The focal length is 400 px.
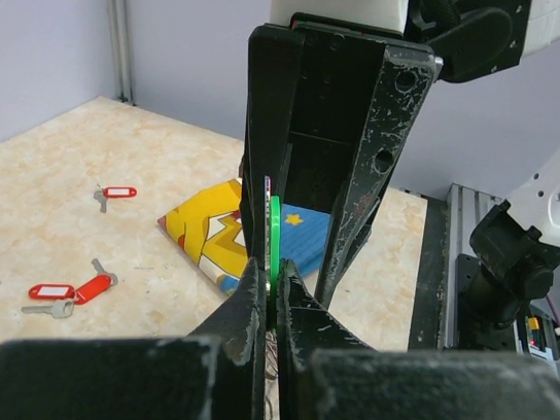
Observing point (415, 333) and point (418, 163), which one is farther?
point (418, 163)

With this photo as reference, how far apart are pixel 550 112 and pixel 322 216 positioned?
0.415m

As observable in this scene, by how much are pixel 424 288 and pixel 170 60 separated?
666 millimetres

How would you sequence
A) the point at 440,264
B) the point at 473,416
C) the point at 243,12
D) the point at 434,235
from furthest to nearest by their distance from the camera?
the point at 243,12 → the point at 434,235 → the point at 440,264 → the point at 473,416

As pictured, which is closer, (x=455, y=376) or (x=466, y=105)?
(x=455, y=376)

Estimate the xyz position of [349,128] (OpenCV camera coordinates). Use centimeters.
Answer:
(3.0, -3.6, 17.7)

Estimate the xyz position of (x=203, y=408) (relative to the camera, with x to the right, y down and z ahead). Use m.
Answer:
(-0.006, 0.016, 0.032)

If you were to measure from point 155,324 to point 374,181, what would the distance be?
35.2cm

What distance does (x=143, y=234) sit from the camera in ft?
1.796

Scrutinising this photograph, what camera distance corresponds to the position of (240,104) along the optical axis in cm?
83.8

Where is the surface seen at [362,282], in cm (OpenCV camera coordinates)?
(11.1, 9.7, 53.8)

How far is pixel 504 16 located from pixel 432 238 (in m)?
0.457

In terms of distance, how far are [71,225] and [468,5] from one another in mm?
517

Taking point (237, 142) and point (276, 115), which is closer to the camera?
point (276, 115)

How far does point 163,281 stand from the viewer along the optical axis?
48.8 cm

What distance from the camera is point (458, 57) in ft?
0.787

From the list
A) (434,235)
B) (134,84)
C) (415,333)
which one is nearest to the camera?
(415,333)

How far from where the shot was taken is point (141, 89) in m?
0.904

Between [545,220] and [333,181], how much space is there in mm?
307

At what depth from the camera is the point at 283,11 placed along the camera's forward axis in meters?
0.169

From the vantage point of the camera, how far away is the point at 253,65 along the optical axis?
16.4 cm

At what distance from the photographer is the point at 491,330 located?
479mm

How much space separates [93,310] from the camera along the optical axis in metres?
0.440
